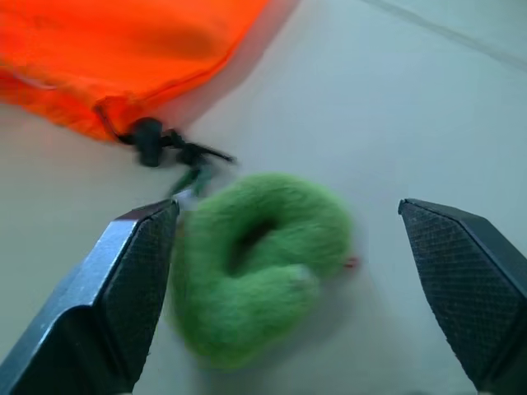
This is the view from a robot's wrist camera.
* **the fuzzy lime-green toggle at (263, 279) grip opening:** 6.3 cm
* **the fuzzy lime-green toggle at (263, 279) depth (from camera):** 9.3 cm
